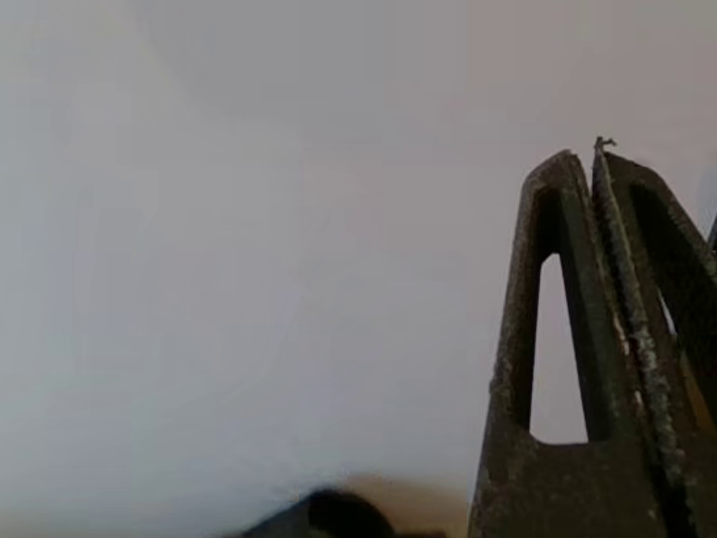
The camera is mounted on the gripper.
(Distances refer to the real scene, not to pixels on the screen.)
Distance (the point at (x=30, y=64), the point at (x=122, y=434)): 333 mm
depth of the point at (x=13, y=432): 688 mm
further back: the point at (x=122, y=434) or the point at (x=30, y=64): The point at (x=122, y=434)
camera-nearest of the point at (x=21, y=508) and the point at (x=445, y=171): The point at (x=445, y=171)
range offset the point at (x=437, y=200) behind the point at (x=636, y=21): 88 mm
